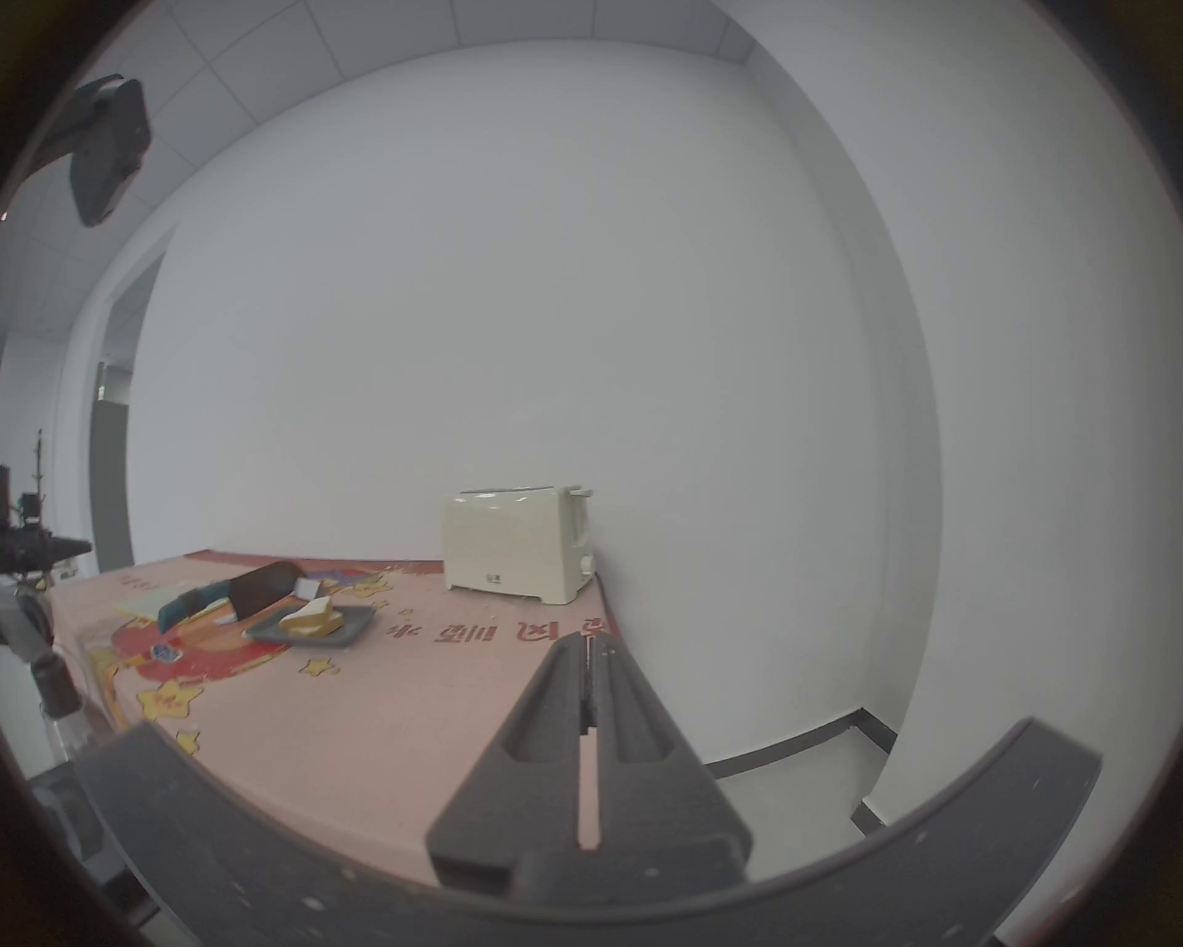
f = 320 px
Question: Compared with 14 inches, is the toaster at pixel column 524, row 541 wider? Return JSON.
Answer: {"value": false}

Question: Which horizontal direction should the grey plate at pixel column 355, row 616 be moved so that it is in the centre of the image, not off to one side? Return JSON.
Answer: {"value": "right"}

